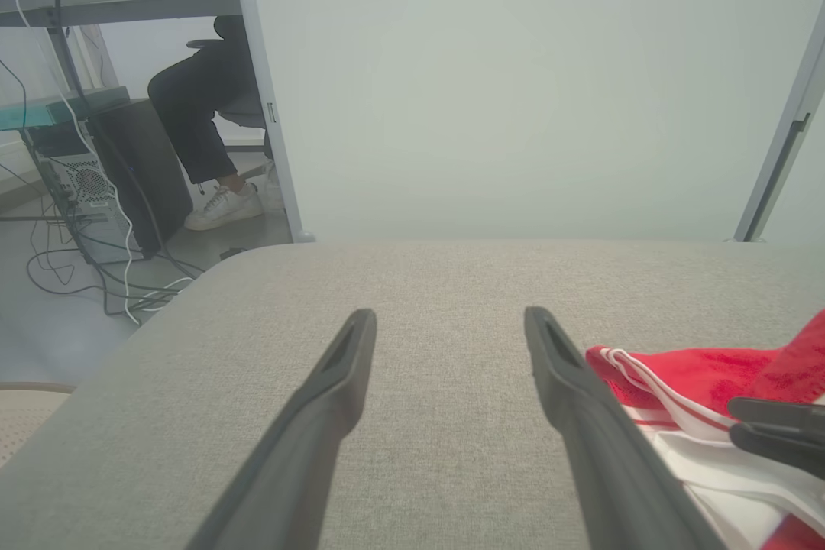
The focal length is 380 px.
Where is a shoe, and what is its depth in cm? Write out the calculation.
Position in the image: (268, 195)
Endpoints: (265, 170), (274, 210)
Size in pixels = √((274 - 265)² + (210 - 170)²) = 41 px
Real size ≈ 18.0 cm
Distance from the camera = focal length · real size / size in pixels = 380 · 18.0 / 41 = 166.8 cm
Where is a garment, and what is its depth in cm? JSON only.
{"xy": [193, 88], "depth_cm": 126.6}
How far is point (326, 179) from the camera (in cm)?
77.5
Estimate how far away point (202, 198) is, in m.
1.549
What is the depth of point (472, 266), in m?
0.430
